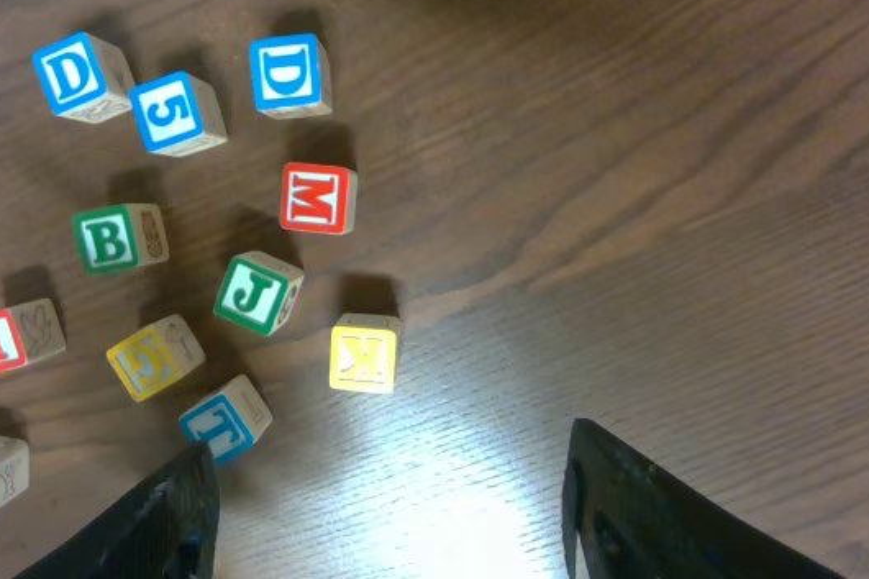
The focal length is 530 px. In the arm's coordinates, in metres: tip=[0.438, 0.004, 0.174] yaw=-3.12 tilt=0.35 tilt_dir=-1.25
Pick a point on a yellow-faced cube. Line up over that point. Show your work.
Yellow-faced cube: pixel (366, 333)
Going straight down, the gripper lands at: (416, 317)
Offset right in the picture ≈ -0.022 m
Offset up in the picture ≈ -0.004 m
Picture right, in the arm's axes = (cos(yaw), sin(yaw)) = (cos(-3.12), sin(-3.12)) = (-1.000, -0.022)
Picture up, in the arm's axes = (-sin(yaw), cos(yaw)) = (0.022, -1.000)
Move = offset right × picture right + offset up × picture up = -0.022 × (-1.000, -0.022) + (-0.004) × (0.022, -1.000) = (0.022, 0.004) m
Target = tip + move = (0.438, 0.004) + (0.022, 0.004) = (0.460, 0.008) m
Distance to move = √(0.022² + 0.004²) = 0.022 m
Lined up to begin with (within 0.02 m)? 0.022 ≥ 0.02, so no
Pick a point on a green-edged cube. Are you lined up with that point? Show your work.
Green-edged cube: pixel (122, 237)
Going straight down, the gripper lands at: (416, 317)
Offset right in the picture ≈ -0.139 m
Offset up in the picture ≈ 0.040 m
Picture right, in the arm's axes = (cos(yaw), sin(yaw)) = (cos(-3.12), sin(-3.12)) = (-1.000, -0.022)
Picture up, in the arm's axes = (-sin(yaw), cos(yaw)) = (0.022, -1.000)
Move = offset right × picture right + offset up × picture up = -0.139 × (-1.000, -0.022) + 0.040 × (0.022, -1.000) = (0.140, -0.037) m
Target = tip + move = (0.438, 0.004) + (0.140, -0.037) = (0.578, -0.033) m
Distance to move = √(0.140² + (-0.037)²) = 0.145 m
Lined up (within 0.02 m)? 0.145 ≥ 0.02, so no
